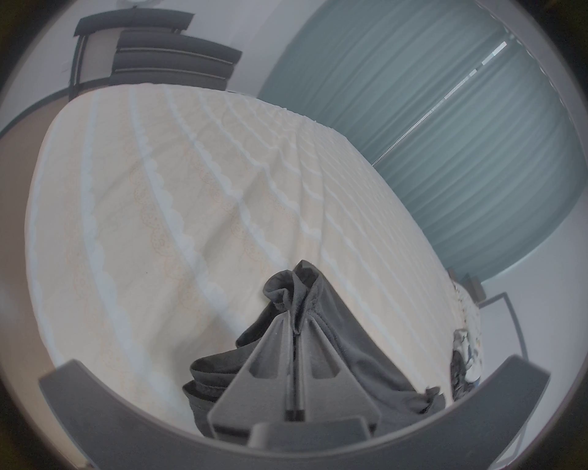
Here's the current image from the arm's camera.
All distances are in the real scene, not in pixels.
point 305,138 ↔ point 395,238 distance: 43 cm
measured distance point 337,211 to point 203,186: 24 cm
point 395,238 camera distance: 45 cm
est. distance point 155,192 to point 267,289: 15 cm
